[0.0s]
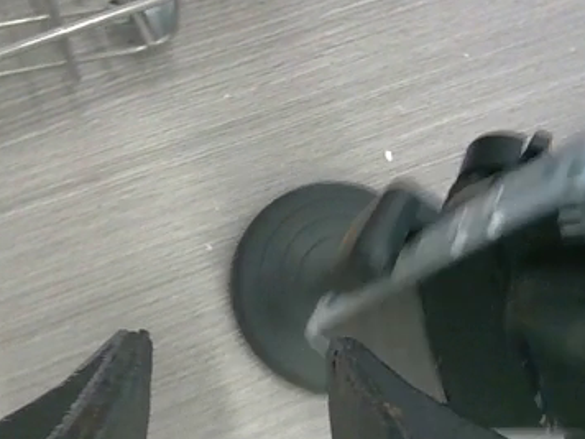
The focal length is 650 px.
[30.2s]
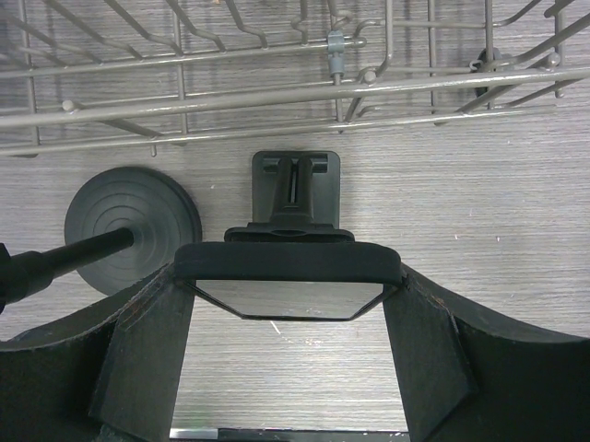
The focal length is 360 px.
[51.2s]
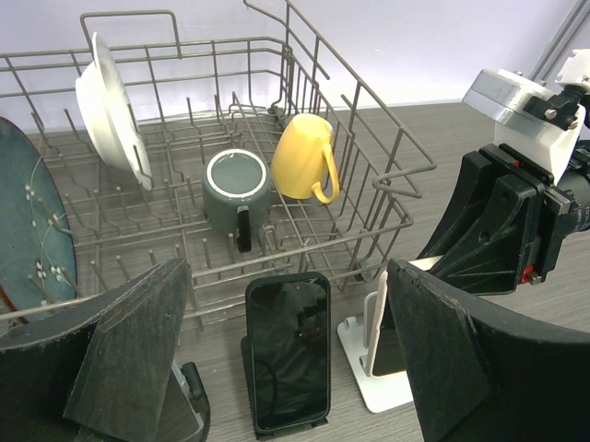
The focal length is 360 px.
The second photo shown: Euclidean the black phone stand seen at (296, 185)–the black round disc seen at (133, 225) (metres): 0.138
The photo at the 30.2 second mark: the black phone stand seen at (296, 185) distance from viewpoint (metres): 0.237
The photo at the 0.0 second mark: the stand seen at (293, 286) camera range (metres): 0.328
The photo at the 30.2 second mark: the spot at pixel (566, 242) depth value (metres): 0.291
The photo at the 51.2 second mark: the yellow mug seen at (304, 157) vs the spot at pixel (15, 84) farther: spot at pixel (15, 84)
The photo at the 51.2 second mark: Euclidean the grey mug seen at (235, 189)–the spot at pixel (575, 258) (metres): 0.554
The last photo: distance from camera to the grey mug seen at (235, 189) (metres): 0.428
